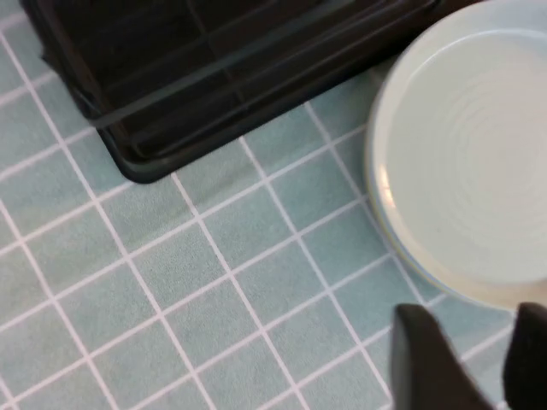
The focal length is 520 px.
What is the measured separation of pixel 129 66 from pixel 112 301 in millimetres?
144

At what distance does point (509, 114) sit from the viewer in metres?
0.338

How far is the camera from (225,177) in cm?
32.7

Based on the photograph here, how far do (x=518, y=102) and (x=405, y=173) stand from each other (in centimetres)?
9.1

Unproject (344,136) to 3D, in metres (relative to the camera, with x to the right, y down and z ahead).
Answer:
(0.045, -0.048, 0.339)

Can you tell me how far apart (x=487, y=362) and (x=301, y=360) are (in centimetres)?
11.9

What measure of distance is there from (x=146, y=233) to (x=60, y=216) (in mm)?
51

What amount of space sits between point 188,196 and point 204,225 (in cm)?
2.0

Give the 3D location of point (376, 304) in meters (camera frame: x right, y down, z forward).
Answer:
(0.064, 0.060, 0.329)

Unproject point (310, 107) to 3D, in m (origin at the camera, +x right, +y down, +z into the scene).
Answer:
(0.023, -0.067, 0.339)

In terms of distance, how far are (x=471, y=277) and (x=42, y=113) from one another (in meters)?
0.279

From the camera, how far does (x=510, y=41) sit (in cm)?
33.9

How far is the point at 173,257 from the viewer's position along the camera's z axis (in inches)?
12.51

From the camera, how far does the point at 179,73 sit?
32.5 centimetres

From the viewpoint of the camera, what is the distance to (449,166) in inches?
12.98

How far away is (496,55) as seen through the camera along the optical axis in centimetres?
33.8

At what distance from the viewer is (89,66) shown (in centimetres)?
31.9

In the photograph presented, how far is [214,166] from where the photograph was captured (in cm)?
32.7
